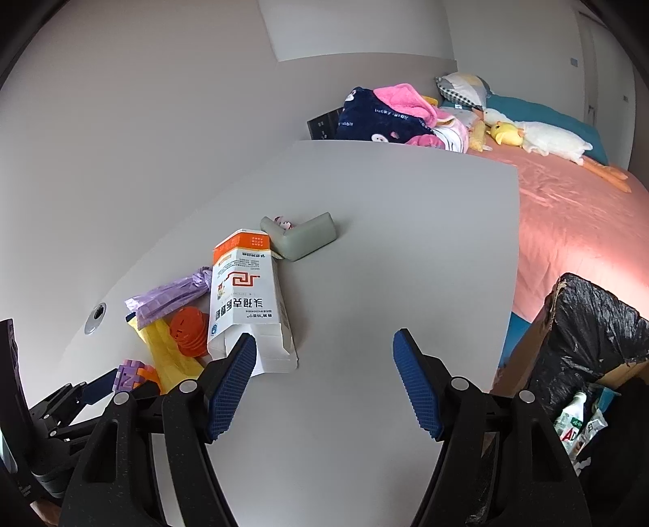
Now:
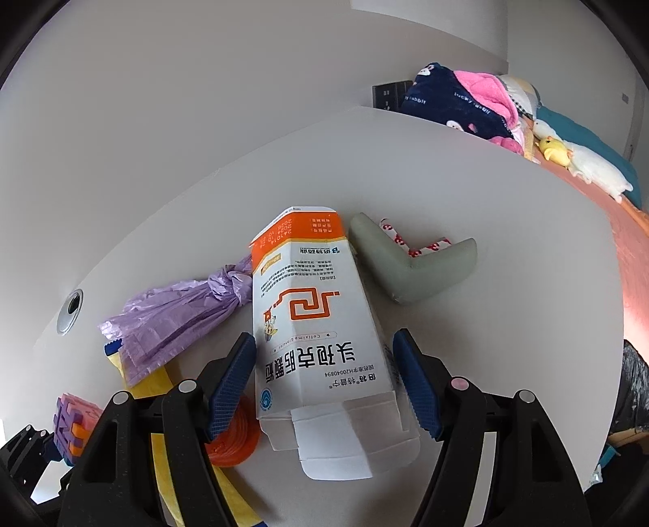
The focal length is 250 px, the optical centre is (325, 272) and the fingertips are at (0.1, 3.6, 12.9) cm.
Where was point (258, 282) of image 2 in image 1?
[216, 270]
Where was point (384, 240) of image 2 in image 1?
[273, 226]
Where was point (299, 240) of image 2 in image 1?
[242, 248]
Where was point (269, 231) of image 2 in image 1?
[226, 242]
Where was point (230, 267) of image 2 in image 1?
[205, 267]
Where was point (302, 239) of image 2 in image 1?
[244, 248]
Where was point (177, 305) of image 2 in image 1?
[174, 289]
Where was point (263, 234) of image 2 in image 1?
[222, 243]
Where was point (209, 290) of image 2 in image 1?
[192, 281]
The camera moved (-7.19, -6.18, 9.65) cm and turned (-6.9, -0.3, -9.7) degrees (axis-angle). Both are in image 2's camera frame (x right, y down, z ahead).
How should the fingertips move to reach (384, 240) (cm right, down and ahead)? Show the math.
Same point in image 1: (273, 226)
Lens distortion: small
Corrected for the turn = (273, 226) rotated by (6.9, 0.3, 9.7) degrees = (284, 186)
Disparity in x = 284 - 384 = -100 px
Pixels from centre = 284 - 325 = -41 px
Depth = (focal length * move right - pixels from centre * move ahead) / disparity = (250 * (-7.19) - (-41) * 9.65) / (-100) = (-1797.5 - (-395.65)) / (-100) = -1401.85 / (-100) = 14.0 cm
Right of the camera = (x - centre x) * depth / focal length = (384 - 325) * 14.0 / 250 = 3.3 cm
Down from the camera = (y - centre y) * depth / focal length = (240 - 272) * 14.0 / 250 = -1.8 cm
From the fingertips = (right, down, depth) - fingertips = (3.3, -1.8, 14.0) - (0.1, 3.6, 12.9) = (3.2, -5.4, 1.1) cm
Between the fingers? no
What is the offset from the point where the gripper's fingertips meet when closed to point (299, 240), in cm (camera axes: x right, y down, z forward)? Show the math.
Same point in image 1: (242, 248)
Lens distortion: too large to triangulate
Depth ≈ 13.6 cm
Right of the camera = (x - centre x) * depth / focal length = (299 - 325) * 13.6 / 250 = -1.4 cm
Down from the camera = (y - centre y) * depth / focal length = (240 - 272) * 13.6 / 250 = -1.7 cm
From the fingertips = (right, down, depth) - fingertips = (-1.4, -1.7, 13.6) - (0.1, 3.6, 12.9) = (-1.5, -5.3, 0.7) cm
Between the fingers? no
